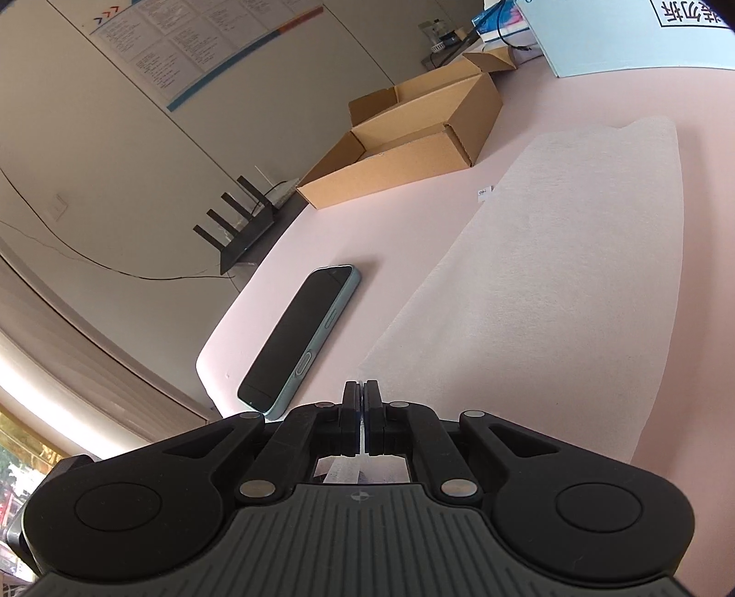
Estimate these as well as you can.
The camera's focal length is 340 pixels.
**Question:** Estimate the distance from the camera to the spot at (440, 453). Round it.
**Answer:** About 7 centimeters.

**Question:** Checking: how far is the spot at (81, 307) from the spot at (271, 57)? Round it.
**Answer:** About 150 centimeters.

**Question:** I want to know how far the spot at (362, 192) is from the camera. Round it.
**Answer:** About 42 centimeters.

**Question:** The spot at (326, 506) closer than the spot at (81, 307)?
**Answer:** Yes.

